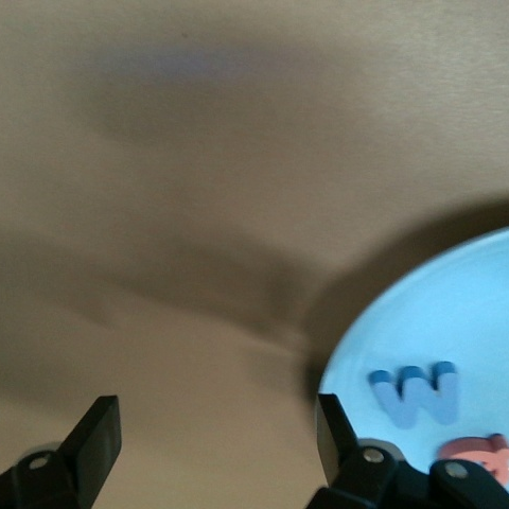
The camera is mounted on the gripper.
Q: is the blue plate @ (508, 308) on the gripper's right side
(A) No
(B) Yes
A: (B) Yes
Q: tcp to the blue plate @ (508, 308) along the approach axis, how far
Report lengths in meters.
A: 0.012 m
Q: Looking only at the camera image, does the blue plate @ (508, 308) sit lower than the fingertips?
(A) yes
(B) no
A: (B) no
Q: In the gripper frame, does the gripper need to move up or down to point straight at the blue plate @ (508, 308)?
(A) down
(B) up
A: (B) up
